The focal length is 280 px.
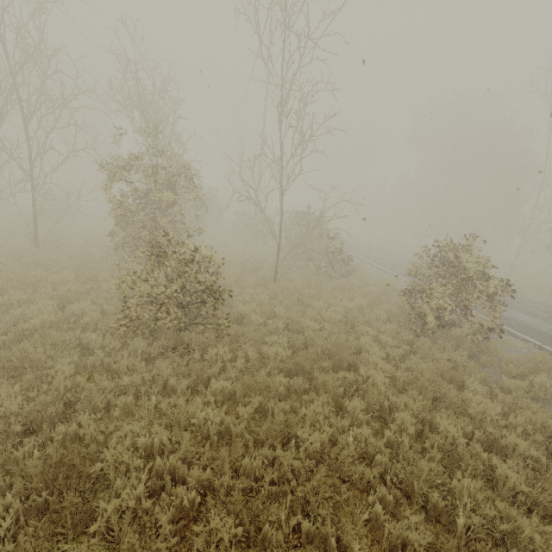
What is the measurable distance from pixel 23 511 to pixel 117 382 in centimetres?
215

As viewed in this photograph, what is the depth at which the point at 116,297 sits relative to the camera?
27.5 feet

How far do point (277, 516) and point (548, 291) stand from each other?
2317 centimetres

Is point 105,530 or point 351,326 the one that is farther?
point 351,326

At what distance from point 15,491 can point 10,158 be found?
532 inches

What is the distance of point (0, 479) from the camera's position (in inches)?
136

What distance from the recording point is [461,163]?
1116 inches

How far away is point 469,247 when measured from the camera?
8750mm

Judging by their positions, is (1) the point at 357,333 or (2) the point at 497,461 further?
(1) the point at 357,333

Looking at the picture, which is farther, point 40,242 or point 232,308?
point 40,242

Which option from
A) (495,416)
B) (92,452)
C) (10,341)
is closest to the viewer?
(92,452)

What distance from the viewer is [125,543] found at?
263cm

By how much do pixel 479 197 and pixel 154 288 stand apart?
3178 cm

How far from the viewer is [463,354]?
7.89 metres

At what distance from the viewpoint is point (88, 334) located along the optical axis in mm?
6398

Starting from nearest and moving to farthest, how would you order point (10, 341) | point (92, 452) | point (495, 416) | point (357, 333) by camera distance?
point (92, 452) → point (495, 416) → point (10, 341) → point (357, 333)

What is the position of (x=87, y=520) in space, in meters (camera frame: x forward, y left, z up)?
(3.11, 2.13, -2.76)

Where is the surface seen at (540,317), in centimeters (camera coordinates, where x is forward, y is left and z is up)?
(1190, -1140, -180)

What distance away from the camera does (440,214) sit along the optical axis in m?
30.8

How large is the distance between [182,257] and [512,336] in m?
11.7

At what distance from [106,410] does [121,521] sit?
207 centimetres
